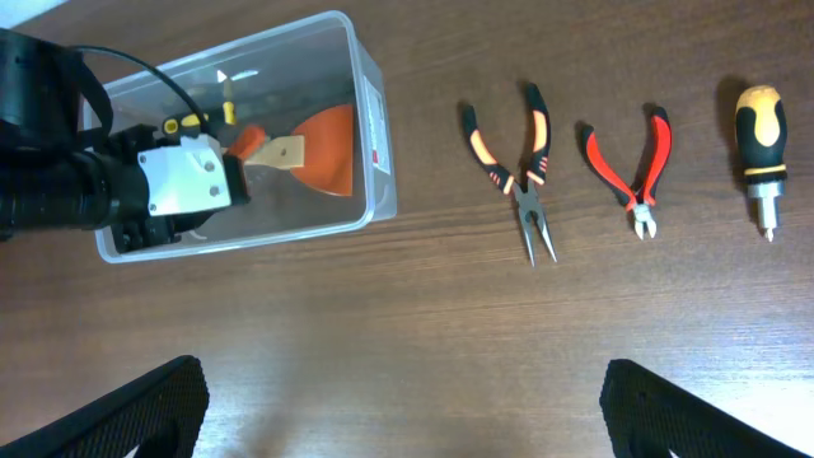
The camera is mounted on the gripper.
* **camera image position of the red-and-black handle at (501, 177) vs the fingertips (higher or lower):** Higher.
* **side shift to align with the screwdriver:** Right: 27.1 centimeters.
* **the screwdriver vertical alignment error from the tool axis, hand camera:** Up: 0.8 centimeters.
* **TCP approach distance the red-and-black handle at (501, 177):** 29.8 centimeters.
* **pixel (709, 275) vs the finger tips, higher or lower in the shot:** Higher.
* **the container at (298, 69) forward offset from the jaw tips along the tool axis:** 37.7 centimeters.
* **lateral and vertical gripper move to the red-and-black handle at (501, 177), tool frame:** Right: 8.9 centimeters and down: 4.6 centimeters.
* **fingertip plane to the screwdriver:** 24.4 centimeters.
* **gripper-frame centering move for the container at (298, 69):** Left: 11.0 centimeters and up: 4.4 centimeters.
